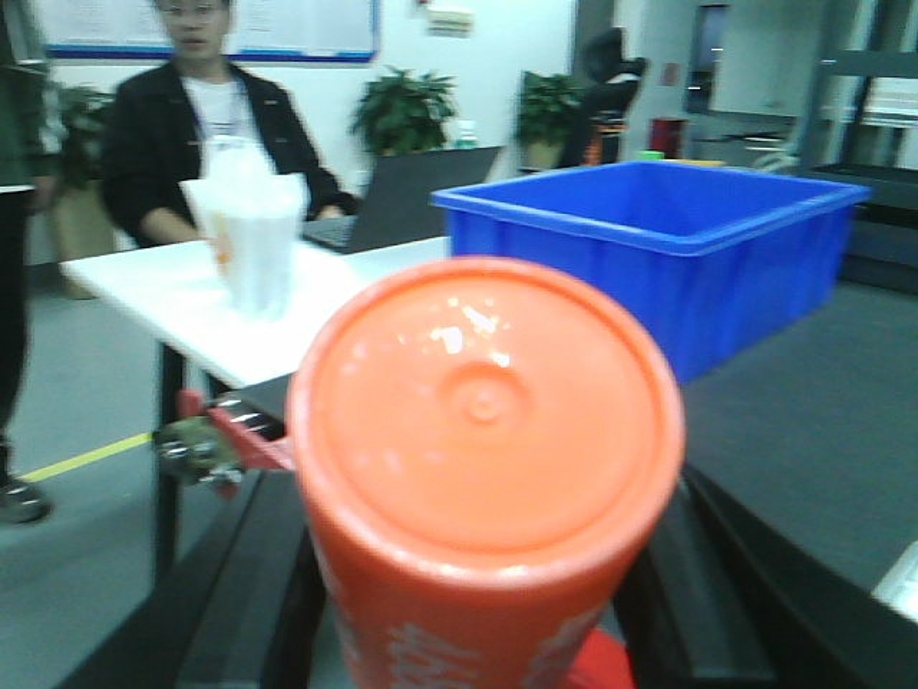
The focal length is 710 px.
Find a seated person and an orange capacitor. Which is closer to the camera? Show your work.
Seated person: at (201, 129), depth ≈ 211.0 cm
Orange capacitor: at (486, 431), depth ≈ 8.3 cm
Depths: 8.3 < 211.0
Closer to the camera: orange capacitor
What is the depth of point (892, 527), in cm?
55.5
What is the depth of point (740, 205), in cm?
100.3
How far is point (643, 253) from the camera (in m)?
0.697
